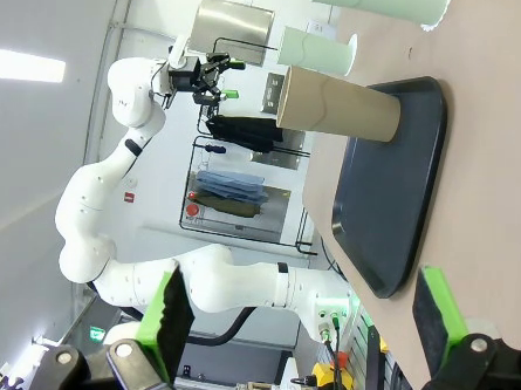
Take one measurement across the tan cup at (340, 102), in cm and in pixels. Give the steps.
Actual span: about 6.9 cm
Edges: (334, 133), (345, 81)
Span in pixels = sqrt((345 - 334)^2 + (133 - 81)^2) = 53 px
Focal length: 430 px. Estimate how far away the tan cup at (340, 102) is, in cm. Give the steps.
Depth = focal length * actual span / span in pixels = 430 * 6.9 / 53 = 56.0 cm
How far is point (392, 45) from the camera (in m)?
0.652
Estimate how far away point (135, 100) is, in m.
0.934
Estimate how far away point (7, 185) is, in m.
2.425
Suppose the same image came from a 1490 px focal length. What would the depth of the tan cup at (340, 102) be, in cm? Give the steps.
Depth = focal length * actual span / span in pixels = 1490 * 6.9 / 53 = 194.0 cm
